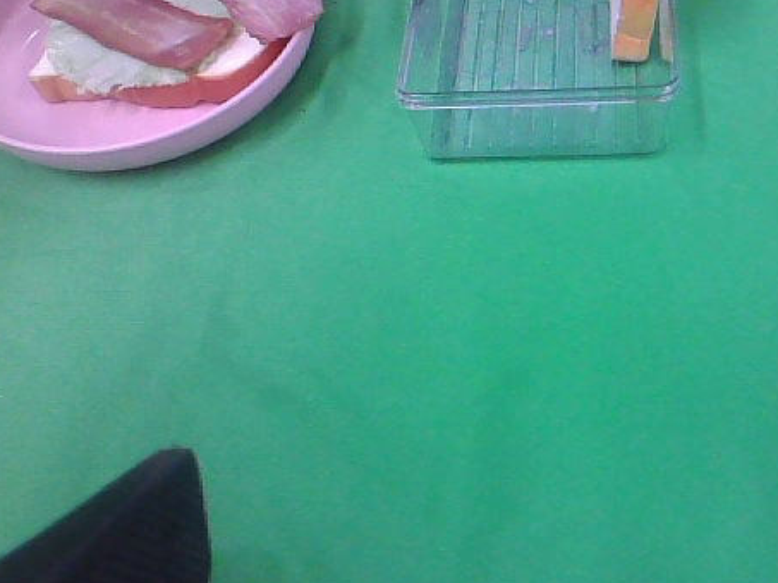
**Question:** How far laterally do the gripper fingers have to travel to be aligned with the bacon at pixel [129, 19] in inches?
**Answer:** 7.5 to the left

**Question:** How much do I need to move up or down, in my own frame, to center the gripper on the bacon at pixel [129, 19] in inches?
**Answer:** 1.3 up

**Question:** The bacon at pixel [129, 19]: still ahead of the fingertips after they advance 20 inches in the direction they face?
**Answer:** No.

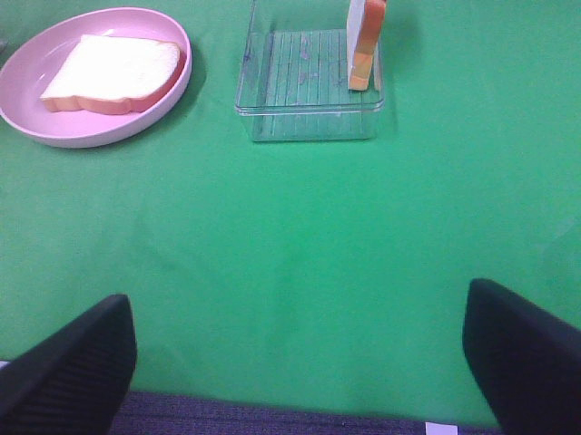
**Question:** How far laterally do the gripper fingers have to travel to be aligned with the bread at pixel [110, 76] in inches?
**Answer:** 6.8 to the left

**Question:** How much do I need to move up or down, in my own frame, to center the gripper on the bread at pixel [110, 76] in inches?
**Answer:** 1.0 up

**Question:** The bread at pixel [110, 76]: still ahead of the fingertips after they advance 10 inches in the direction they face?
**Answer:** Yes.

